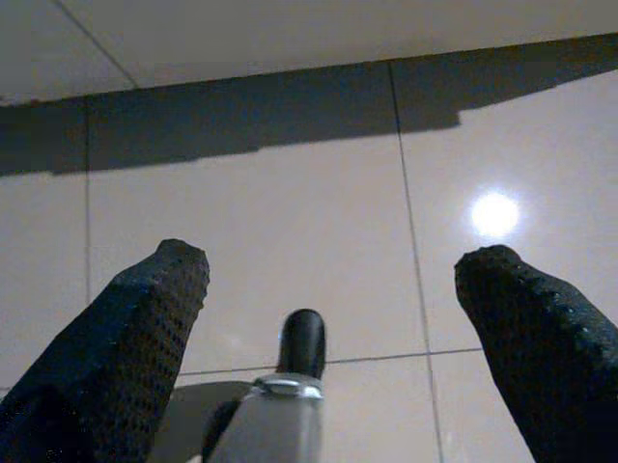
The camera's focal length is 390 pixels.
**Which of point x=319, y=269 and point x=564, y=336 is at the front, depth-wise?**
Point x=564, y=336.

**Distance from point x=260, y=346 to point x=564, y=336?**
Roughly 62.1 cm in a straight line.

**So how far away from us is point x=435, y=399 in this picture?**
About 61.8 cm from the camera.

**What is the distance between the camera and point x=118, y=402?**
Around 6.1 cm.

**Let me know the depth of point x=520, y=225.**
Approximately 65.9 cm.

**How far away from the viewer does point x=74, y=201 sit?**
It's 70.2 cm away.

